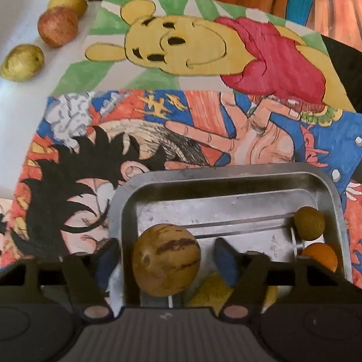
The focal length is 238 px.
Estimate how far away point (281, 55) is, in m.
0.263
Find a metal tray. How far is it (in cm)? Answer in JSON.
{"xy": [228, 171], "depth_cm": 18.8}
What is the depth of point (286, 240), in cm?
17.8
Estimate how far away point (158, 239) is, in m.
0.141
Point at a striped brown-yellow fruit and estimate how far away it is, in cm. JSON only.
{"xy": [165, 259], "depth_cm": 13.6}
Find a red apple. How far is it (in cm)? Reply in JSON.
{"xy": [58, 26], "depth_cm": 24.1}
